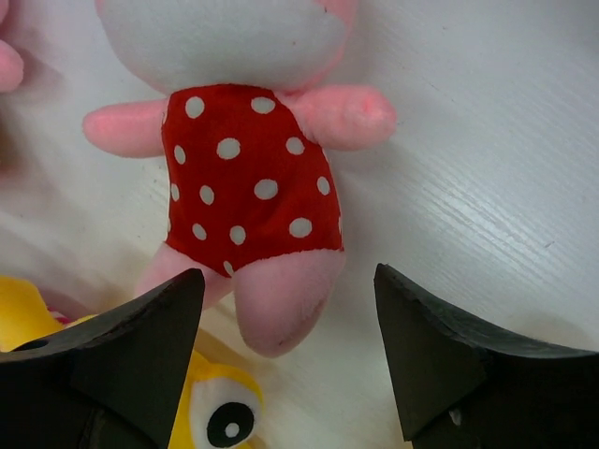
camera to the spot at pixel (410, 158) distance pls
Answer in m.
0.185 m
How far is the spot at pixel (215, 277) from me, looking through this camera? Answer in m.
0.152 m
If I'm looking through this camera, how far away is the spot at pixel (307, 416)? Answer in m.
0.212 m
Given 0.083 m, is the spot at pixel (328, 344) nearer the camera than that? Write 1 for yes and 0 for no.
0
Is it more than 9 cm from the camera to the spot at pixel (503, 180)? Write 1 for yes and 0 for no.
1
